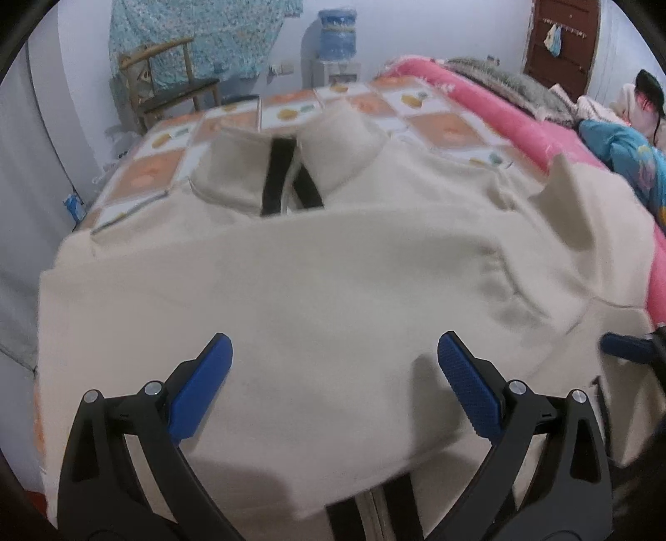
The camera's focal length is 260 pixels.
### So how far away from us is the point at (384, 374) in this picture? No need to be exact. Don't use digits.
four inches

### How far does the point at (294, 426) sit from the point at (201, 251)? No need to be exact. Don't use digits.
four inches

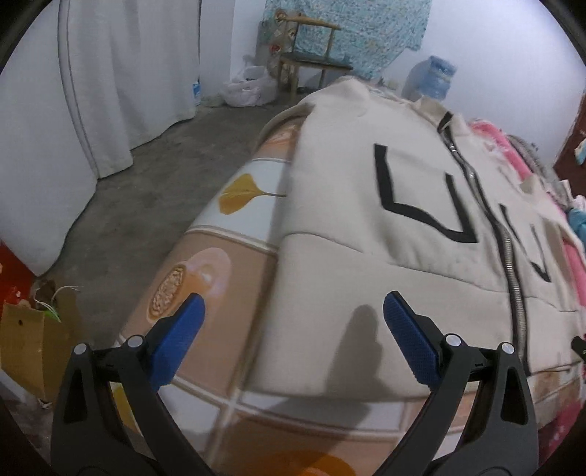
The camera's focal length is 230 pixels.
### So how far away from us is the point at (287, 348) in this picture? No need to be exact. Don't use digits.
four inches

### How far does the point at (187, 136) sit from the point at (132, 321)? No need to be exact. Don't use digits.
forty-eight inches

